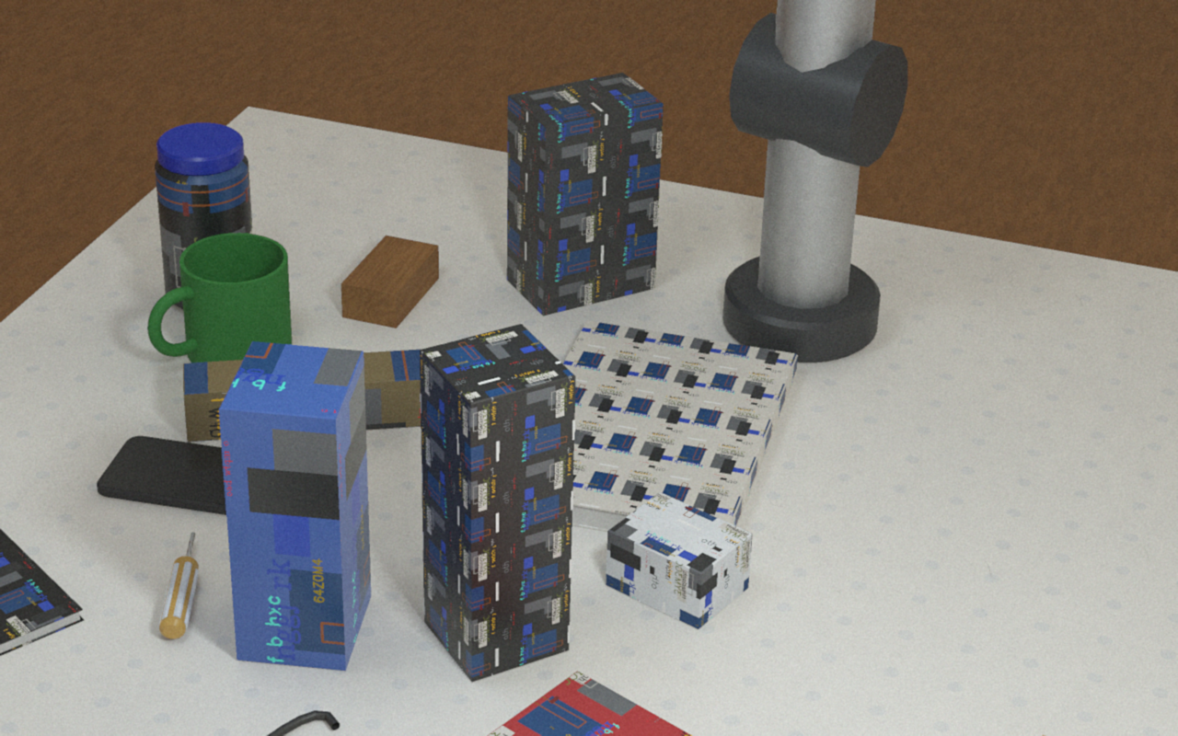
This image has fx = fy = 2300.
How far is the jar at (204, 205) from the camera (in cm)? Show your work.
Real span ≈ 6.8 cm
Edge pixels: (159, 209), (250, 202)
Span in the image = √((250 - 159)² + (209 - 202)²) = 91 px
Distance = focal length × real span / span in the image = 2300 × 6.8 / 91 = 171.9 cm
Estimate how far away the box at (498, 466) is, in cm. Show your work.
Real span ≈ 21.3 cm
Edge pixels: (496, 330), (502, 672)
Span in the image = √((502 - 496)² + (672 - 330)²) = 342 px
Distance = focal length × real span / span in the image = 2300 × 21.3 / 342 = 143.2 cm
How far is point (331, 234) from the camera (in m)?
1.883
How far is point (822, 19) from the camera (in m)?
1.605
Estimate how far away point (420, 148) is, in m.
2.022
